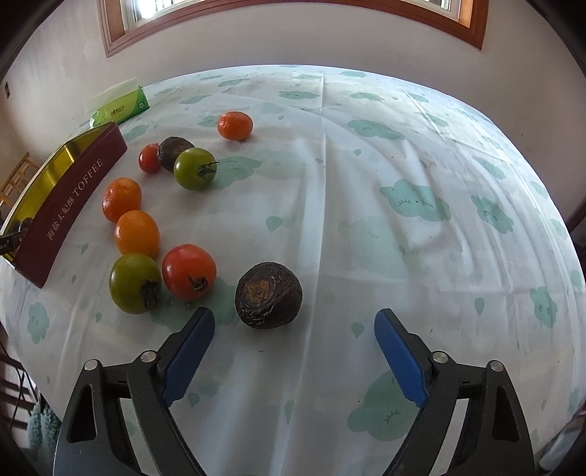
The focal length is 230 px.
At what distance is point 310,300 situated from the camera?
0.127 meters

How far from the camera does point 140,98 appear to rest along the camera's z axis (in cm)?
30.2

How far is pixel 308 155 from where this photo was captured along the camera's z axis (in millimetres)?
200

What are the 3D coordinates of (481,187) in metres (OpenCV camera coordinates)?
(0.220, -0.071, 0.190)

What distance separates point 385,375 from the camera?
4.01 inches

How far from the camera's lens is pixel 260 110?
26.2cm

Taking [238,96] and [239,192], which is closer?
[239,192]

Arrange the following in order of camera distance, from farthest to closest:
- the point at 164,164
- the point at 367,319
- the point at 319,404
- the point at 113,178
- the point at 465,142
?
the point at 465,142
the point at 113,178
the point at 164,164
the point at 367,319
the point at 319,404

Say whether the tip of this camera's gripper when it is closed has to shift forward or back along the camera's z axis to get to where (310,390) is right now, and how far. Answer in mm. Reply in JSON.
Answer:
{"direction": "back", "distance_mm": 30}

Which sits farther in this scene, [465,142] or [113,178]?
[465,142]

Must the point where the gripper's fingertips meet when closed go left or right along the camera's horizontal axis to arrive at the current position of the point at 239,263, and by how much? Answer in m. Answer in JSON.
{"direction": "left", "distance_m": 0.036}

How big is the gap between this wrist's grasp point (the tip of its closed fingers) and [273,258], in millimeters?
35

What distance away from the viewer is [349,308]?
124 millimetres

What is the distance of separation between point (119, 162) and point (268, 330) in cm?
29.4

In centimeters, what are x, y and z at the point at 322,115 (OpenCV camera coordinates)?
(3.6, -16.9, 25.1)

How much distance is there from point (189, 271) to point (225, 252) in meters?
0.038

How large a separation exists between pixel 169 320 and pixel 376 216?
160mm

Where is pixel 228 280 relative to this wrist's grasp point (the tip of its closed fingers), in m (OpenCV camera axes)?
(-0.041, -0.017, 0.005)

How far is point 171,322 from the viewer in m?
0.118

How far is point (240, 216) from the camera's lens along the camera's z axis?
6.33 inches

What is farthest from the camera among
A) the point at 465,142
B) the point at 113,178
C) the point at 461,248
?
the point at 465,142

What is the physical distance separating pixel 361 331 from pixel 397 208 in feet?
0.335

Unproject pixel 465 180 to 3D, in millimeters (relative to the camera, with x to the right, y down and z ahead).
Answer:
(195, -77, 194)

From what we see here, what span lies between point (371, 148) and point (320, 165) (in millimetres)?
66

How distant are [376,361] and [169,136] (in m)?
0.326

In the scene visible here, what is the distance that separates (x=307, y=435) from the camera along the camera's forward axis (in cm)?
8.6

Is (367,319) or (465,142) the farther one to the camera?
(465,142)
